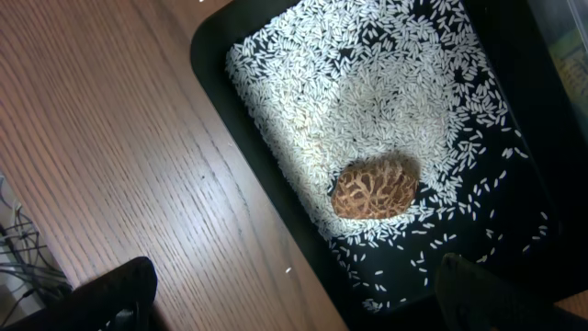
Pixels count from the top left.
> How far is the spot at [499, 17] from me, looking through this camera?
~0.195 meters
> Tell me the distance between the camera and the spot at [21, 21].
~0.227 meters
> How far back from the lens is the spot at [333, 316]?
~0.258 meters
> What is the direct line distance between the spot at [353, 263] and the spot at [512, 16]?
~0.207 meters
